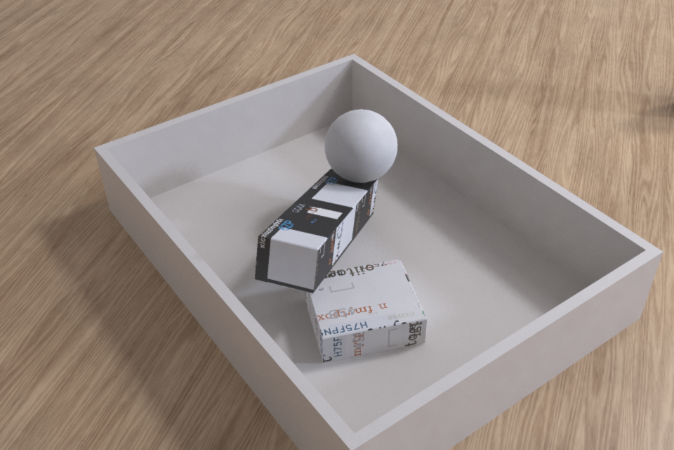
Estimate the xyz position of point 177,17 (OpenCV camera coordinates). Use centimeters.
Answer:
(-22.4, -29.2, 109.5)

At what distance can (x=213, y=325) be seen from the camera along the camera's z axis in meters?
0.616

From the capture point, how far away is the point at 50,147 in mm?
853

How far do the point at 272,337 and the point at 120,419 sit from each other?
0.438 feet

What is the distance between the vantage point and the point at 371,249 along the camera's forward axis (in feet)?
2.344

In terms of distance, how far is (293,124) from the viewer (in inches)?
33.04

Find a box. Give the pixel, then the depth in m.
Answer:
(314, 233), 0.601 m

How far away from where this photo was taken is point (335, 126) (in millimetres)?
693

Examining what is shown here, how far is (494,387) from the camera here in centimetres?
54.6

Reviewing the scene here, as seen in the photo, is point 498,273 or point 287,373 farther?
point 498,273

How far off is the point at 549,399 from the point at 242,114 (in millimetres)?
408

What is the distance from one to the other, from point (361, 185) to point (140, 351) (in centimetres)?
24.3

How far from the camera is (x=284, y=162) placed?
2.690ft

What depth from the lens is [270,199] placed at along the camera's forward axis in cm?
77.3

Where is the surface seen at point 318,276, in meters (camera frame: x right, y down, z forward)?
(-0.014, 0.039, 0.593)

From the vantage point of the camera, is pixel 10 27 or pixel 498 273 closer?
pixel 498 273

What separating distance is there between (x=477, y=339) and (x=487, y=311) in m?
0.033

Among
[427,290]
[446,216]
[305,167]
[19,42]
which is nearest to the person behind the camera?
[427,290]
